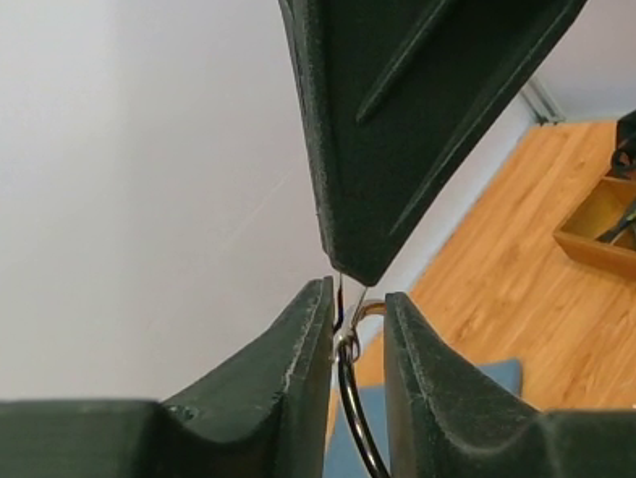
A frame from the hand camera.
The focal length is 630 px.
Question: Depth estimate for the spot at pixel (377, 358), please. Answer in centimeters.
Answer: ~83.6 centimeters

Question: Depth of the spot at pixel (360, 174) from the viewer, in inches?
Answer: ~5.5 inches

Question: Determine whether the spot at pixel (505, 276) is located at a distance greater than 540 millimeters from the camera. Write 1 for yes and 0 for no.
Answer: 1

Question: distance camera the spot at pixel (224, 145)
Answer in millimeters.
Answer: ~799 millimeters

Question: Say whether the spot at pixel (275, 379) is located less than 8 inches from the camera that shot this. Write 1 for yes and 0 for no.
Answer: 1

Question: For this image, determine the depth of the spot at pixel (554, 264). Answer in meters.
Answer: ~0.723 meters

